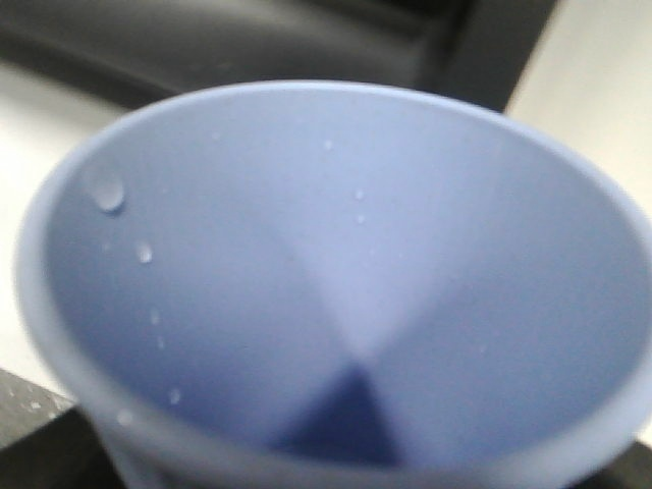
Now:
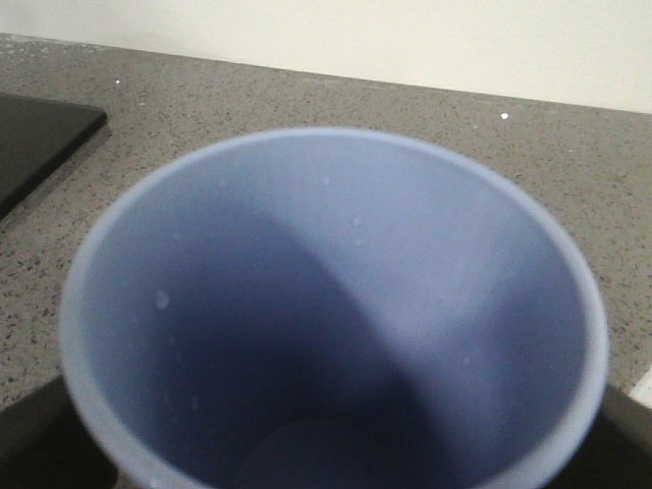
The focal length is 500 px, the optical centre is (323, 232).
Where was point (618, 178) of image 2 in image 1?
out of view
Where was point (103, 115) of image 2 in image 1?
out of view
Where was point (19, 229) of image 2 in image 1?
out of view
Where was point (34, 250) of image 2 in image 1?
out of view
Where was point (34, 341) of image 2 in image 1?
out of view
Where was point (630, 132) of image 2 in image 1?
out of view
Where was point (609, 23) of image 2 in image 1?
out of view
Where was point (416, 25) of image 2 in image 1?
out of view
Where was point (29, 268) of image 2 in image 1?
out of view
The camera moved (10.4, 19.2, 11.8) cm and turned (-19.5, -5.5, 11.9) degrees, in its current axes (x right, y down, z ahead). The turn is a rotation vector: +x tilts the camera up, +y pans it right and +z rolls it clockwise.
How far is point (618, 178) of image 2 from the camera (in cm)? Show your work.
Match in image 1: out of view, so can't triangulate
Depth by eye ≈ 29.6 cm
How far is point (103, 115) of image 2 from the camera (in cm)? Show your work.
Match in image 1: out of view, so can't triangulate
Depth by eye ≈ 31.3 cm
